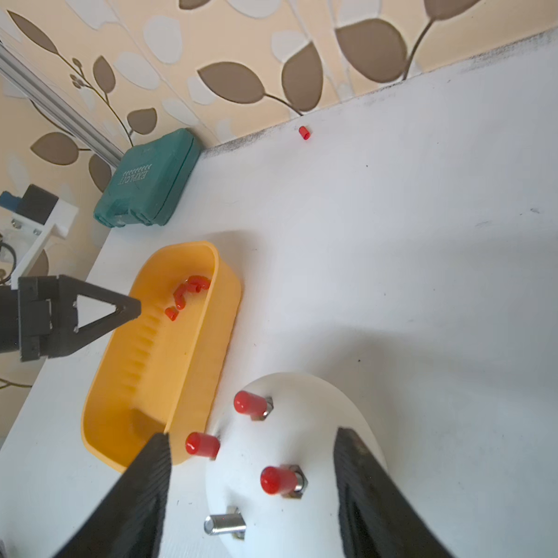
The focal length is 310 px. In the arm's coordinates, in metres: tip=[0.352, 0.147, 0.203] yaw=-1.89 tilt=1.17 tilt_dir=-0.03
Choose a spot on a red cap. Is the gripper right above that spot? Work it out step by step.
Red cap: at (201, 444)
Spot straight below the gripper: (400, 487)
Gap right in the picture ≈ -0.082 m
Gap up in the picture ≈ 0.017 m
Picture right, in the arm's axes = (cos(yaw), sin(yaw)) = (cos(-1.89), sin(-1.89)) = (-0.314, -0.949)
Picture up, in the arm's axes = (-sin(yaw), cos(yaw)) = (0.949, -0.314)
Move = gap right × picture right + gap up × picture up = -0.082 × (-0.314, -0.949) + 0.017 × (0.949, -0.314) = (0.042, 0.072) m
Goal = tip + move = (0.352, 0.147) + (0.042, 0.072) = (0.394, 0.219) m
Length of the move = √(0.042² + 0.072²) = 0.083 m
Lined up (within 0.02 m)? 0.083 ≥ 0.02, so no
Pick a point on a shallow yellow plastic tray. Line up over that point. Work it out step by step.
Shallow yellow plastic tray: at (151, 394)
Spot straight below the gripper: (400, 487)
Gap right in the picture ≈ -0.291 m
Gap up in the picture ≈ 0.106 m
Picture right, in the arm's axes = (cos(yaw), sin(yaw)) = (cos(-1.89), sin(-1.89)) = (-0.314, -0.949)
Picture up, in the arm's axes = (-sin(yaw), cos(yaw)) = (0.949, -0.314)
Move = gap right × picture right + gap up × picture up = -0.291 × (-0.314, -0.949) + 0.106 × (0.949, -0.314) = (0.192, 0.243) m
Goal = tip + move = (0.352, 0.147) + (0.192, 0.243) = (0.544, 0.390) m
Length of the move = √(0.192² + 0.243²) = 0.310 m
Lined up already (within 0.02 m)? 0.310 ≥ 0.02, so no
